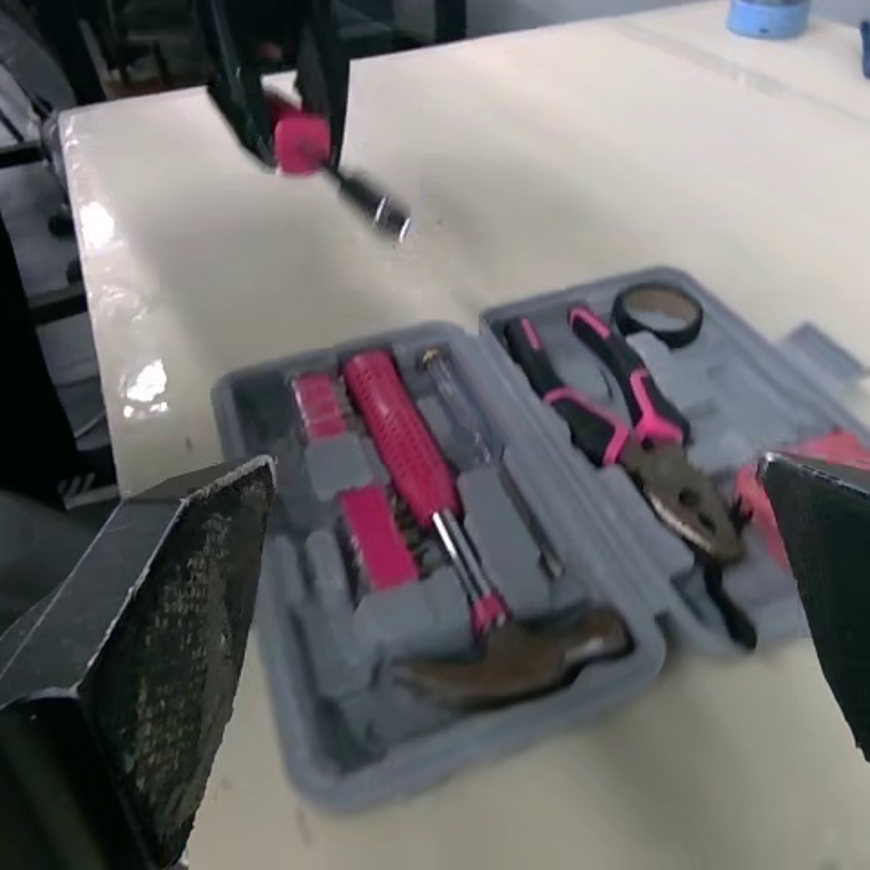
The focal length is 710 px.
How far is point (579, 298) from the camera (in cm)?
35.8
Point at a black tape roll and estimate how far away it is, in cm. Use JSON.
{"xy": [660, 309], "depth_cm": 35.3}
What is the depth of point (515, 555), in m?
0.251
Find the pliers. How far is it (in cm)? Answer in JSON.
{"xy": [644, 444], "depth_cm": 28.7}
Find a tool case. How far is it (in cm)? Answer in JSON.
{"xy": [367, 742], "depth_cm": 20.8}
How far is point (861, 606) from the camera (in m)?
0.078
